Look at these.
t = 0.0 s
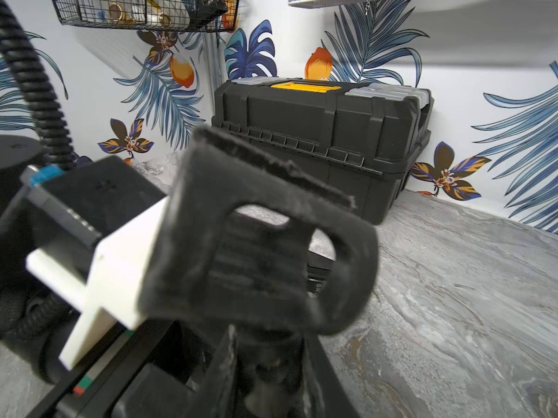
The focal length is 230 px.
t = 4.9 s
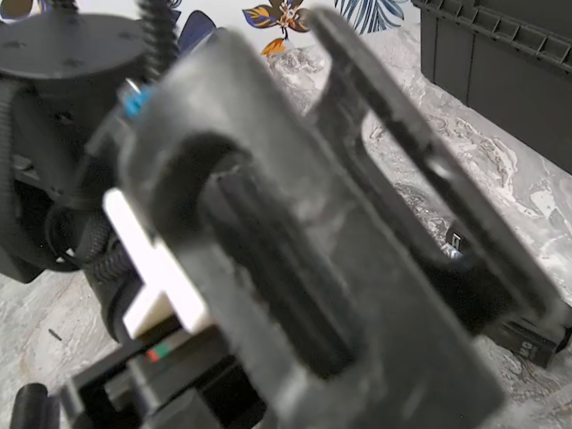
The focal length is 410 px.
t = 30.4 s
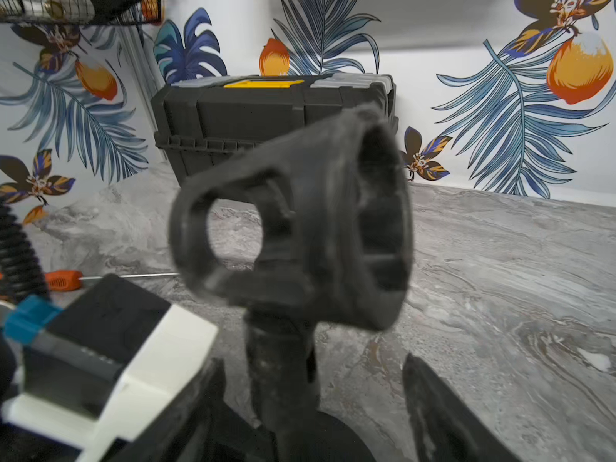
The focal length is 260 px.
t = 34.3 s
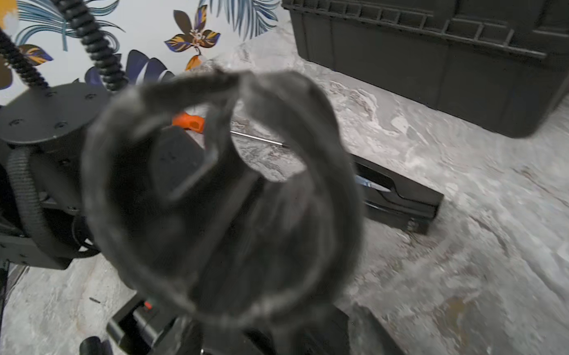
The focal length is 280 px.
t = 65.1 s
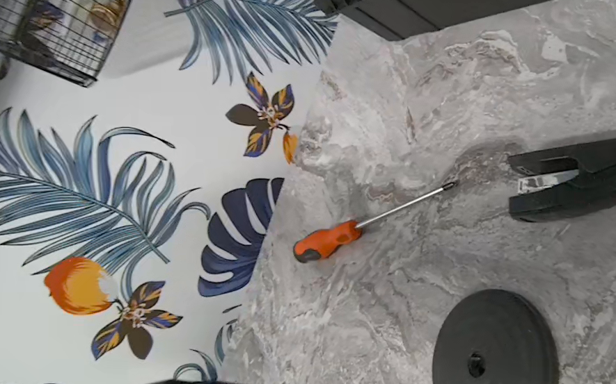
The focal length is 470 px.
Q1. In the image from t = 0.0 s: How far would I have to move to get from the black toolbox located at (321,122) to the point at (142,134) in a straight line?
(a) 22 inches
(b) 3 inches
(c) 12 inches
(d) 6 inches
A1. a

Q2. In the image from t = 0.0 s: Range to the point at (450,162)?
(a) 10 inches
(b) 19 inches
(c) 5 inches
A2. b

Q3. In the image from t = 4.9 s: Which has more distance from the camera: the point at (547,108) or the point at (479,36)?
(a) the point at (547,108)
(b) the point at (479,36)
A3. b

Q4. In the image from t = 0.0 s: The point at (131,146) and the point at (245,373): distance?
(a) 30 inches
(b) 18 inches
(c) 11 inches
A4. a

